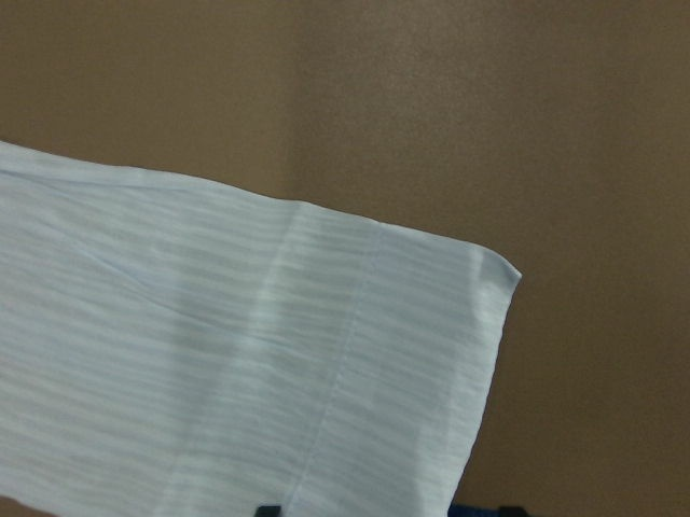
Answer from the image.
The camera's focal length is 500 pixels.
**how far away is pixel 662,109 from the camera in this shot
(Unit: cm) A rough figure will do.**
17 centimetres, roughly.

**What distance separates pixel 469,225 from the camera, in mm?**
About 167 millimetres.

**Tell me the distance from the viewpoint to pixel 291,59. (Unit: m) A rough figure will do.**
Maybe 0.18 metres.

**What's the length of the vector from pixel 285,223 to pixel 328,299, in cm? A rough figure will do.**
Best guess: 3 centimetres.

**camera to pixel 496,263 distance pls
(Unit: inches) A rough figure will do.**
It's about 7 inches away.

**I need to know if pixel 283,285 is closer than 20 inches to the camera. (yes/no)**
yes

